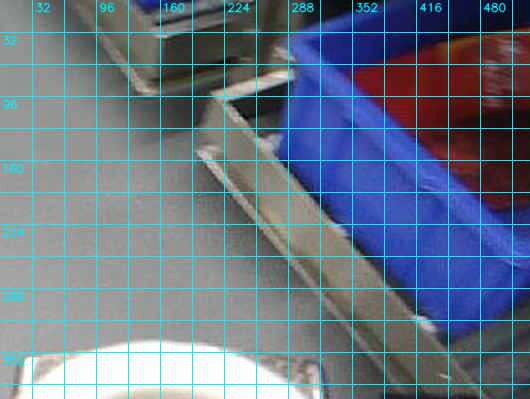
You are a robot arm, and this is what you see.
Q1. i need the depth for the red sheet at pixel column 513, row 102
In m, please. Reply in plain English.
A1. It's about 1.23 meters away.

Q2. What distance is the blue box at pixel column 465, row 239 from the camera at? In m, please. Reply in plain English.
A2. The camera is 0.99 meters from the blue box at pixel column 465, row 239.

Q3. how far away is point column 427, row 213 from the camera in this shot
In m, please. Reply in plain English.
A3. Depth: 1.01 meters.

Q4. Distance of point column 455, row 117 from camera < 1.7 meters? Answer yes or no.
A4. yes

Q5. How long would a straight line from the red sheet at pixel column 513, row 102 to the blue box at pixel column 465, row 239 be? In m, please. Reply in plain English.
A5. My estimate is 0.32 meters.

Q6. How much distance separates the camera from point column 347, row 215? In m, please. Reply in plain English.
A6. Its depth is about 1.13 meters.

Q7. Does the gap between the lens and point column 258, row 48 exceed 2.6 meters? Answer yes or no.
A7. no

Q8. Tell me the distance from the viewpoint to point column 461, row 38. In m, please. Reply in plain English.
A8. Somewhere near 1.28 meters.

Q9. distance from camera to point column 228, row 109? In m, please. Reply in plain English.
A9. Point column 228, row 109 sits about 1.20 meters away.

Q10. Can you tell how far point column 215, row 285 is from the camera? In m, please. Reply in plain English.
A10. Around 1.34 meters.

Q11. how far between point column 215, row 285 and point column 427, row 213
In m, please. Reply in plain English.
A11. approx 0.43 meters

